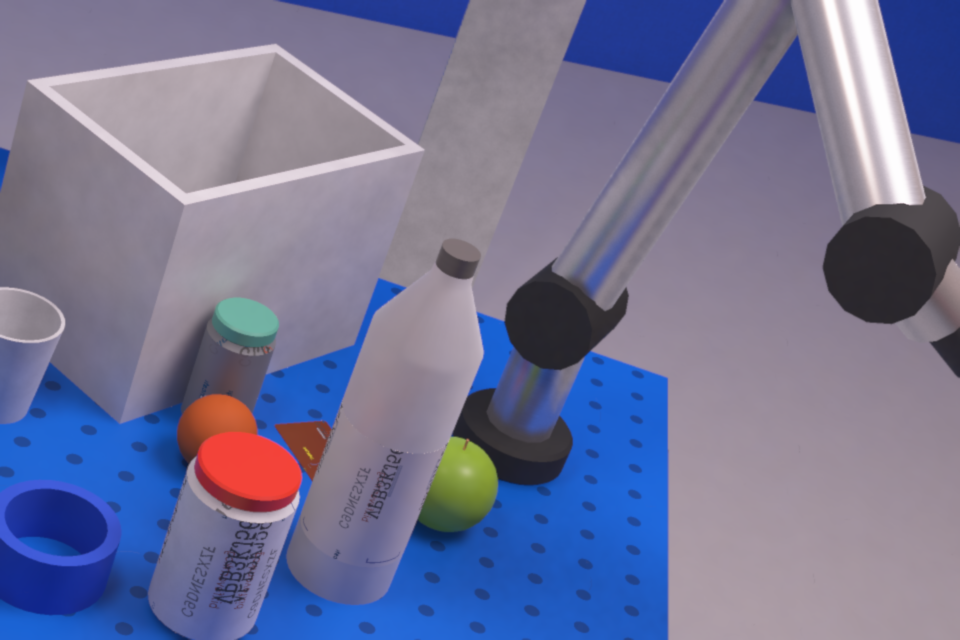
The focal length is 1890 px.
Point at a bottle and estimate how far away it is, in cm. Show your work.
Position in the image: (390, 433)
Endpoints: (342, 400), (449, 439)
Size in pixels = √((449 - 342)² + (439 - 400)²) = 114 px
Real size ≈ 8.7 cm
Distance from the camera = focal length × real size / size in pixels = 1890 × 8.7 / 114 = 144.2 cm
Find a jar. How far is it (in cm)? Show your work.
Position in the image: (225, 537)
Endpoints: (171, 519), (278, 555)
Size in pixels = √((278 - 171)² + (555 - 519)²) = 113 px
Real size ≈ 8.2 cm
Distance from the camera = focal length × real size / size in pixels = 1890 × 8.2 / 113 = 137.2 cm
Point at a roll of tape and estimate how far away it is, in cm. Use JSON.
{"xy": [63, 524], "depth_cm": 143.8}
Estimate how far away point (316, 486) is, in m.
1.48
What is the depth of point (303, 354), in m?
1.76
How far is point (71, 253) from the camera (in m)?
1.59
